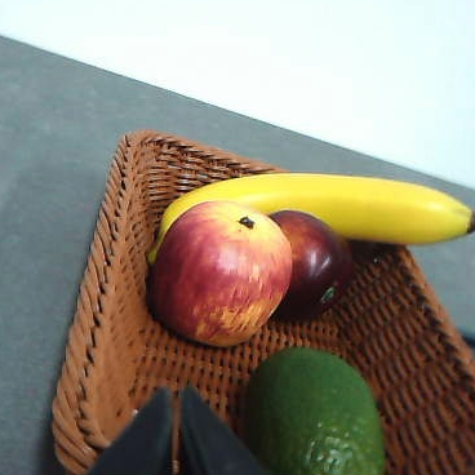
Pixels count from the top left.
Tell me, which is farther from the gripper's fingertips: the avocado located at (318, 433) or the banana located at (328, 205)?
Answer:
The banana
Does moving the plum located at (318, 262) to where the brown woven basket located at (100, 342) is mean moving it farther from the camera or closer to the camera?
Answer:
Closer
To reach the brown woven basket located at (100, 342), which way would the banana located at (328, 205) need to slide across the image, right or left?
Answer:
Left
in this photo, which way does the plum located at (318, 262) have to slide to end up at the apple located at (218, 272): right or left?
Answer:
Left
